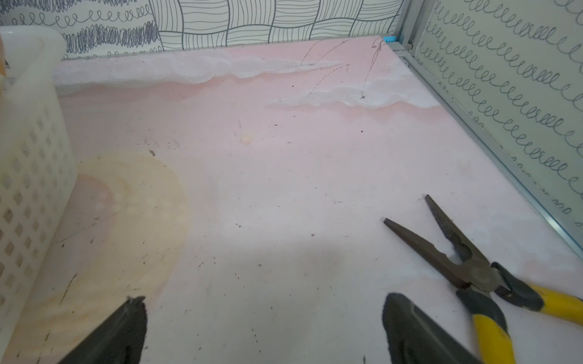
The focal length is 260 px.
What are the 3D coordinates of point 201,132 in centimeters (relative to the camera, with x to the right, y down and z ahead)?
(-9.2, -4.8, 25.1)

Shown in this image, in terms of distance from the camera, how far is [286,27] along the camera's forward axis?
39.4 cm

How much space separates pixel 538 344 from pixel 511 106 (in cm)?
24.1

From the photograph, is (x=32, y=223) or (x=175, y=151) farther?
(x=175, y=151)

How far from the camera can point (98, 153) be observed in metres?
0.224

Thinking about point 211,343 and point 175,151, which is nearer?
point 211,343

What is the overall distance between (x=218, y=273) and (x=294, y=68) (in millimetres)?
257

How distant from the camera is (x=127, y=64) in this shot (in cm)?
31.6

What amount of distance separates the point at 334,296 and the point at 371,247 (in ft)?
0.145

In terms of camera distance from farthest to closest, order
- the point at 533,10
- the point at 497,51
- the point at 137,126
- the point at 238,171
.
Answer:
the point at 497,51 → the point at 533,10 → the point at 137,126 → the point at 238,171

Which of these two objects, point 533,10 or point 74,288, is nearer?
point 74,288

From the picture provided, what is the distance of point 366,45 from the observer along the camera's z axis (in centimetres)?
37.5

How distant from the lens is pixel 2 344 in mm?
127

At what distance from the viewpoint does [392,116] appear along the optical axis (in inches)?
11.14

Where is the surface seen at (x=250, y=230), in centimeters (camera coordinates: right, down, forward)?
(-3.2, 3.3, 19.3)

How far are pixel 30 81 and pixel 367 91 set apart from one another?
302 millimetres

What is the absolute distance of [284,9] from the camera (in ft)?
1.229

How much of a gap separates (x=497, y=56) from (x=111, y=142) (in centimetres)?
42.9

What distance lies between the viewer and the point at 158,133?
0.805ft

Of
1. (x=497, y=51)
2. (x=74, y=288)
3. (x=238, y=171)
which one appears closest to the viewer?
(x=74, y=288)

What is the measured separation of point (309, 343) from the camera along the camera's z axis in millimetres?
156

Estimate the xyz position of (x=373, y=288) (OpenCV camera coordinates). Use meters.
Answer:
(0.051, 0.063, 0.178)

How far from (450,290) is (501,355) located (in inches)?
1.39
